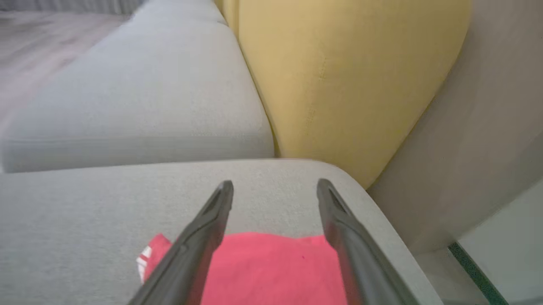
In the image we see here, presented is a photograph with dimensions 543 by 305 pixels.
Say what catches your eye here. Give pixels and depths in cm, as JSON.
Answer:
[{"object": "red garment", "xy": [271, 267], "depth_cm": 18.1}, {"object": "yellow backrest", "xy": [339, 84], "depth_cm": 37.2}]

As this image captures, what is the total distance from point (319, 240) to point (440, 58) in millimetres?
413

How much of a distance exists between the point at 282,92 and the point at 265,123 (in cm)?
8.6

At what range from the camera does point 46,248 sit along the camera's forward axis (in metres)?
0.193

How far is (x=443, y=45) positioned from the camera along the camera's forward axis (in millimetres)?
357

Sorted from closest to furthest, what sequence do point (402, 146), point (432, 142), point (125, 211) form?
1. point (125, 211)
2. point (432, 142)
3. point (402, 146)

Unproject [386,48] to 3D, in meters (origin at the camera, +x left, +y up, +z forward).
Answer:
(-0.190, 0.201, 0.341)

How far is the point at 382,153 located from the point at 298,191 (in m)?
0.332

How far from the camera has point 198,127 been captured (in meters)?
0.435

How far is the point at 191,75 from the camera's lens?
1.829 feet

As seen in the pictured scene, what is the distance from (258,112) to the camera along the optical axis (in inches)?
20.55

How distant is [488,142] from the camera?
37.9cm

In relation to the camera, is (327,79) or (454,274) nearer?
(327,79)

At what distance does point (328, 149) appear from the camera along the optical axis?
18.59 inches

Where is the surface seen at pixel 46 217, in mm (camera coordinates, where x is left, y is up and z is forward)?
(248, -53, 218)

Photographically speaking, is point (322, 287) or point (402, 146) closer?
point (322, 287)

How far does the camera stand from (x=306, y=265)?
0.620ft

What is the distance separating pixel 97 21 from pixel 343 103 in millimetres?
3118
